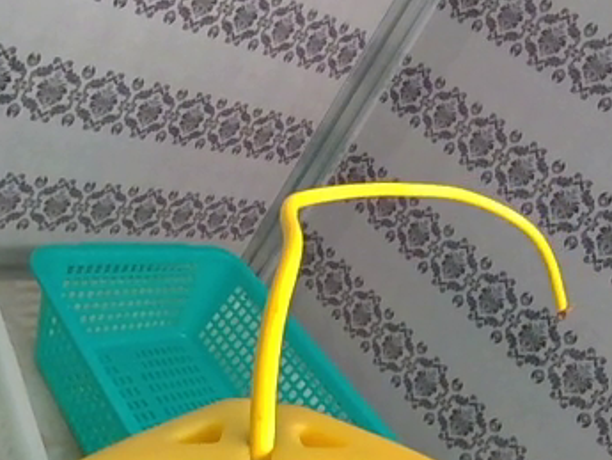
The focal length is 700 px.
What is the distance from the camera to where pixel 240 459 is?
0.08 m

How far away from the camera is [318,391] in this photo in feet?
2.30

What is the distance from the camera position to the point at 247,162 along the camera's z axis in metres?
0.90

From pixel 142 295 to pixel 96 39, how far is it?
26.3cm

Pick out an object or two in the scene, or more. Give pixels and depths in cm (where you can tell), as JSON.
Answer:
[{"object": "teal basket", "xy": [144, 338], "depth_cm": 74.4}, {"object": "yellow cable", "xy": [272, 338]}]

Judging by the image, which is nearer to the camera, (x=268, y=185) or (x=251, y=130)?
(x=251, y=130)

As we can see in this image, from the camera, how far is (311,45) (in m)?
0.83

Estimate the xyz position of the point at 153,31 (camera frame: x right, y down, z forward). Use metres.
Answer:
(-0.153, -0.200, 0.681)

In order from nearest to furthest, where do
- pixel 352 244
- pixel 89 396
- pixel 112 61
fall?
1. pixel 89 396
2. pixel 112 61
3. pixel 352 244

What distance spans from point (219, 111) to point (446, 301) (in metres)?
0.35

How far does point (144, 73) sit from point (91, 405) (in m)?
0.34

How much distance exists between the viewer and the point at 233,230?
97.1 centimetres

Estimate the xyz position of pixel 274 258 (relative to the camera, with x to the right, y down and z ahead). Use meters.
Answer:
(-0.047, 0.039, 1.001)

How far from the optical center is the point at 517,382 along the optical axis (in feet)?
2.57

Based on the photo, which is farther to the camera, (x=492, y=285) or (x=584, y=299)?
(x=492, y=285)

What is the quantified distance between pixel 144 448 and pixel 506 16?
2.651 feet

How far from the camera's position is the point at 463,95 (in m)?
0.83

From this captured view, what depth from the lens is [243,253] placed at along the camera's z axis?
1017 mm
